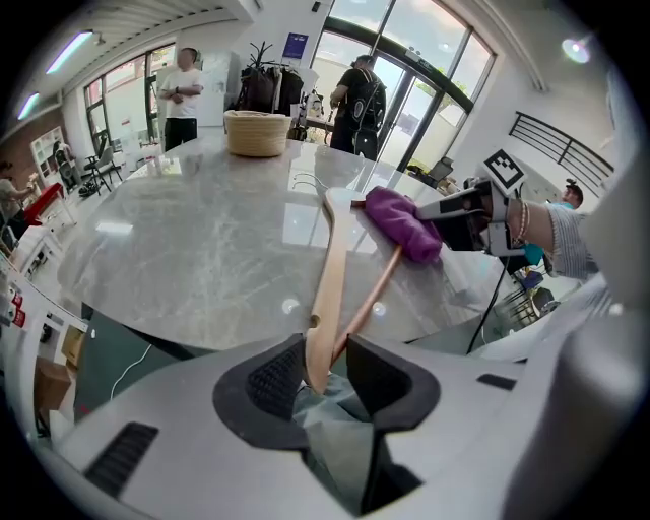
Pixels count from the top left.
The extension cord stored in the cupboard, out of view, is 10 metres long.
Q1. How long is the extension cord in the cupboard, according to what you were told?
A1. 10 metres

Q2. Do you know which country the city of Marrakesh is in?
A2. Morocco

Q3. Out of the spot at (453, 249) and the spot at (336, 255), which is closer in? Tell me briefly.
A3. The spot at (336, 255).

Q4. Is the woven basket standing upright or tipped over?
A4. Standing upright

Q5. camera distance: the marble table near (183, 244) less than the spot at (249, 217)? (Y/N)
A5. Y

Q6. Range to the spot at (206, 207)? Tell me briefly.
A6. About 16.5 centimeters from the camera.

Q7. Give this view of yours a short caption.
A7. A gripper holds a wooden piece beside a purple cloth at a glossy grey table.

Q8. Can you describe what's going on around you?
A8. I'm at a large, shiny grey table in a bright room with tall windows, with a pale wooden piece between my black jaws. A bunched purple cloth is by another gripper on the right, and a woven basket sits at the far side of the table. Several people are in the background, along with a rack of dark clothes.

